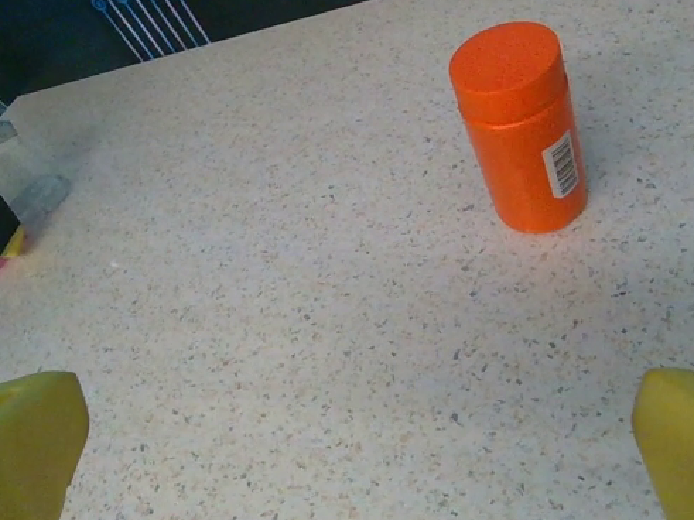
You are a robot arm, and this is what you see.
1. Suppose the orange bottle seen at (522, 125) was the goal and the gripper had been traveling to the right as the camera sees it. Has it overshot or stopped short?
stopped short
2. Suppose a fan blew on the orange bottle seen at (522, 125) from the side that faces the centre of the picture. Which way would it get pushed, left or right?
right
